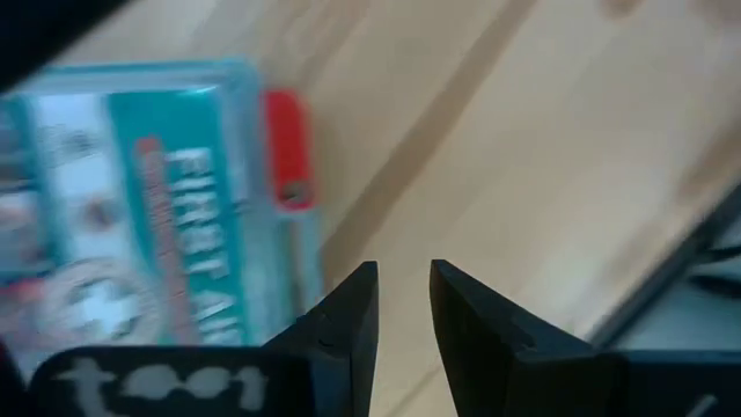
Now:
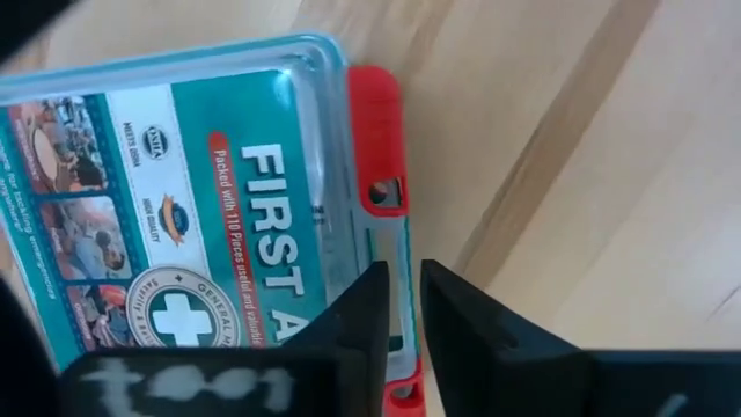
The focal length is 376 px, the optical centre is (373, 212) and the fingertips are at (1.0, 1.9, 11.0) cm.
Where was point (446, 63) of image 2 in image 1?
[331, 88]
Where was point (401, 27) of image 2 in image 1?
[296, 50]
